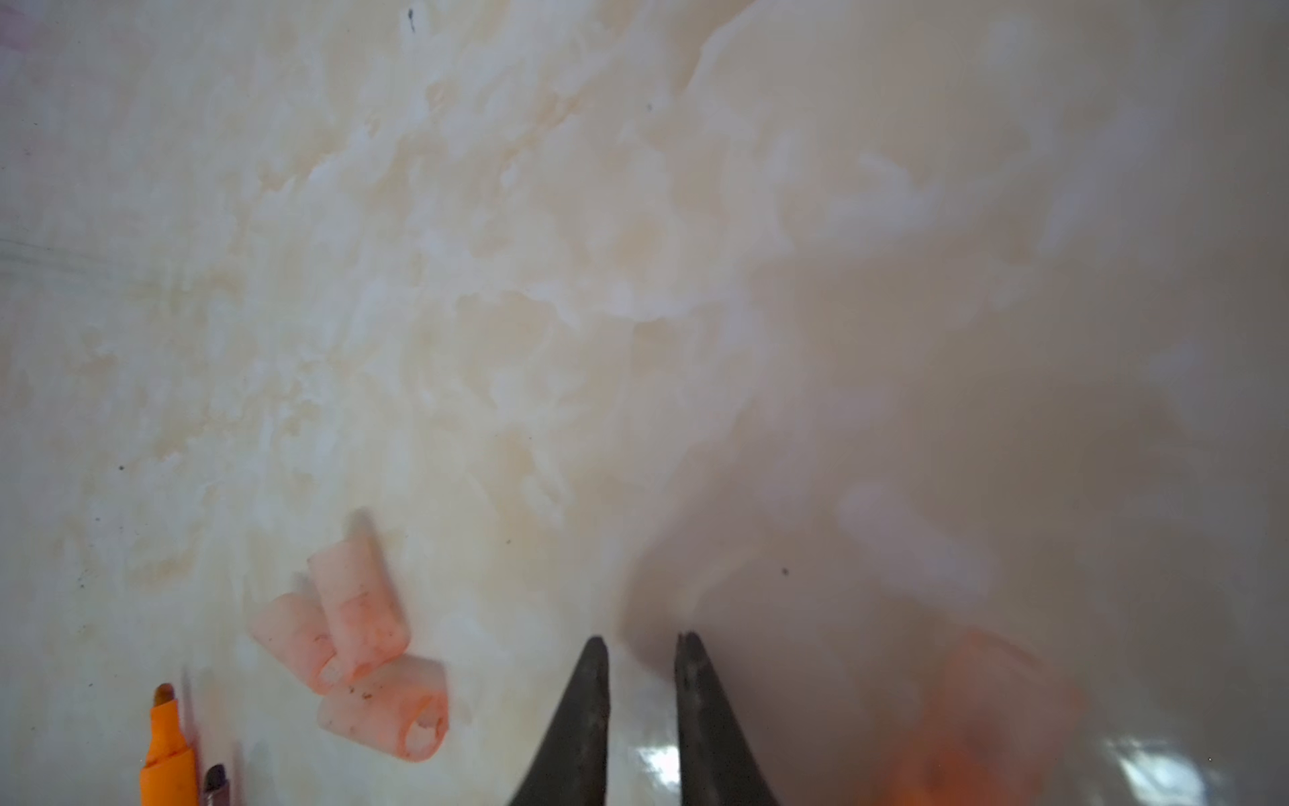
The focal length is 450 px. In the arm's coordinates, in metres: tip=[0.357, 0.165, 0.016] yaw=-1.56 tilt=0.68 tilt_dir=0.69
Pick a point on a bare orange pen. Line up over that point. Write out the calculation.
Bare orange pen: pixel (168, 776)
Going straight down, the gripper lands at: (652, 645)
Offset right in the picture: about -0.204 m
Offset up in the picture: about -0.083 m
Picture right, in the arm's axes = (cos(yaw), sin(yaw)) = (cos(-1.56), sin(-1.56)) = (0.011, -1.000)
Picture up, in the arm's axes = (-sin(yaw), cos(yaw)) = (1.000, 0.011)
Move = offset right * picture right + offset up * picture up = -0.204 * (0.011, -1.000) + (-0.083) * (1.000, 0.011) = (-0.085, 0.203) m
New position = tip + move = (0.357, 0.165) + (-0.085, 0.203) = (0.272, 0.368) m
Distance to move = sqrt((-0.085)^2 + 0.203^2) = 0.220 m
Already lined up (within 0.02 m)? 0.220 >= 0.02, so no
